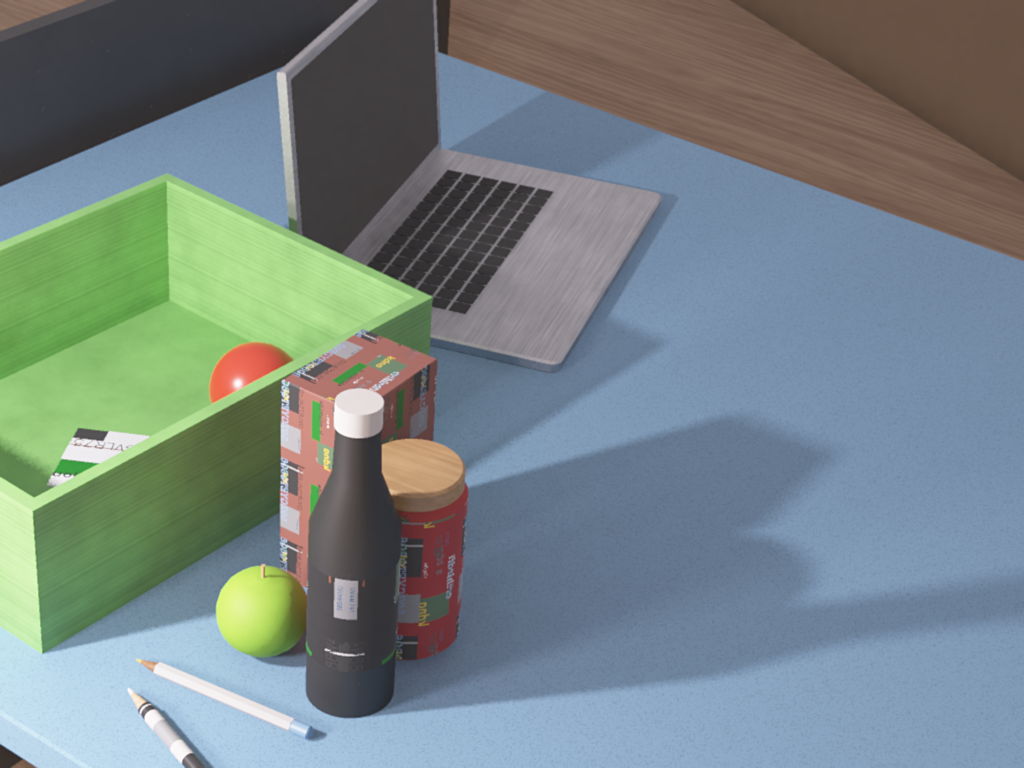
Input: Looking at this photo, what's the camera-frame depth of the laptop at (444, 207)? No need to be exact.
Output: Approx. 6 feet.
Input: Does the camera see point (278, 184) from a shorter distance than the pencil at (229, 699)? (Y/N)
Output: N.
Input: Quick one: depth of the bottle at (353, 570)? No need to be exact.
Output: Approx. 4 feet.
